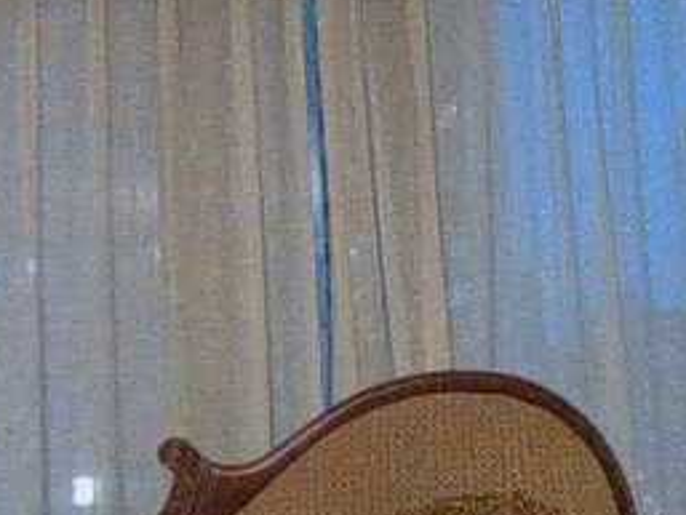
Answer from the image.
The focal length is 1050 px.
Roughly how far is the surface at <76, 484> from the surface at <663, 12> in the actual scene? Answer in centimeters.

Roughly 190.4cm in a straight line.

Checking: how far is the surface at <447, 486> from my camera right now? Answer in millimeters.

It's roughly 1875mm from the lens.

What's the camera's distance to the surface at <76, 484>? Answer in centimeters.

It's 254.9cm away.

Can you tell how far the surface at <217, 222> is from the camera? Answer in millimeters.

The camera is 2659mm from the surface at <217, 222>.

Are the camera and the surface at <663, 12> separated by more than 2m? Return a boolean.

true

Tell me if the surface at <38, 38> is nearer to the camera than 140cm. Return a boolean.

false

